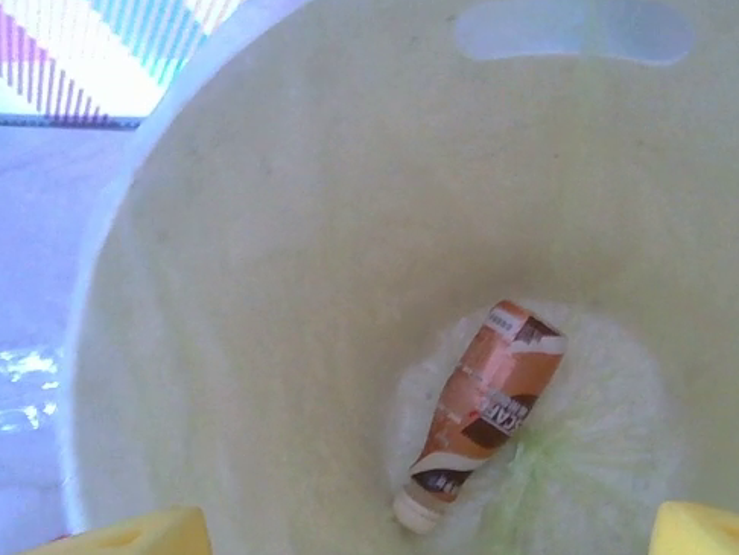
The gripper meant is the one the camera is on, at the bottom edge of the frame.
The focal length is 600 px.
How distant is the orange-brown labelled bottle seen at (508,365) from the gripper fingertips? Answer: Something like 29.9 cm.
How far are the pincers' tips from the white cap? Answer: roughly 31.8 cm
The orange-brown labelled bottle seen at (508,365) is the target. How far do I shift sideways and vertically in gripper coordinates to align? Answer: You'd move 5.5 cm to the right and 13.0 cm down.
